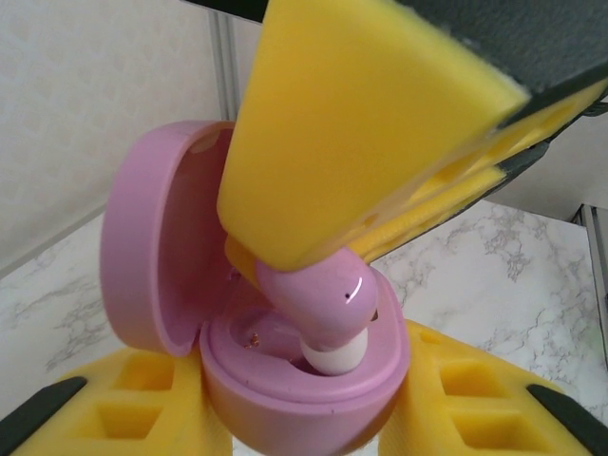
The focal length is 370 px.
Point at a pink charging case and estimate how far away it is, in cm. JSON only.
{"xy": [176, 296], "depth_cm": 7.1}
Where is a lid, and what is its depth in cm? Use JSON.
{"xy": [165, 266], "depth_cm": 6.7}
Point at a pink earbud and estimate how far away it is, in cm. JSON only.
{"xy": [328, 298], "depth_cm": 5.3}
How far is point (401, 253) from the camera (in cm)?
53.4
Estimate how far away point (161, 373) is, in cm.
7.3
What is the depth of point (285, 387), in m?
0.063
